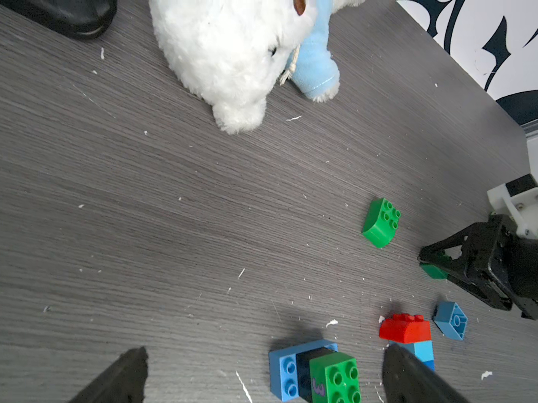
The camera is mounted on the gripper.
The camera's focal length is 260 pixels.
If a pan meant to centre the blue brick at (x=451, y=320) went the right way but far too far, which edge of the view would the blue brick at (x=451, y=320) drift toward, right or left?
left
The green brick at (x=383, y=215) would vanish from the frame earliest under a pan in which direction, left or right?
left
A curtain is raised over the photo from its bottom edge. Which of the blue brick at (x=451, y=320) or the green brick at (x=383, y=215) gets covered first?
the blue brick
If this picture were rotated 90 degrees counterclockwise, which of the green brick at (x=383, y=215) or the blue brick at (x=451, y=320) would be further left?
the green brick
